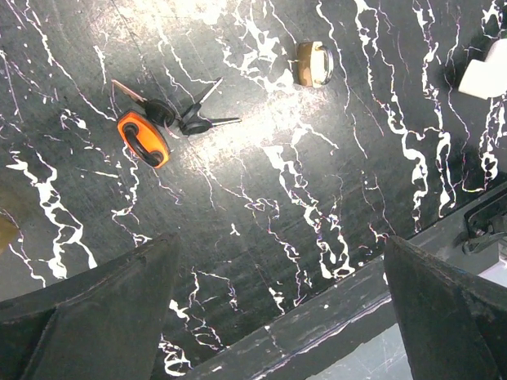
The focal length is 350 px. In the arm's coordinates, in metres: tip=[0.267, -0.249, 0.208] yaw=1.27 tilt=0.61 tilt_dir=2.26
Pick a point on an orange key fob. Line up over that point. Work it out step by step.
Orange key fob: pixel (141, 136)
Going straight down, the gripper lands at: (205, 145)
Error right in the image ≈ -0.051 m
Error up in the image ≈ 0.020 m
Image right, in the arm's axes = (cos(yaw), sin(yaw)) = (cos(1.27), sin(1.27)) = (0.296, 0.955)
Image up, in the arm's axes = (-sin(yaw), cos(yaw)) = (-0.955, 0.296)
Move = error right * image right + error up * image up = -0.051 * (0.296, 0.955) + 0.020 * (-0.955, 0.296) = (-0.034, -0.043) m
New position = tip + move = (0.267, -0.249) + (-0.034, -0.043) = (0.233, -0.292) m
Distance to move = sqrt((-0.034)^2 + (-0.043)^2) = 0.055 m
Already lined up (within 0.02 m)? 0.055 >= 0.02, so no
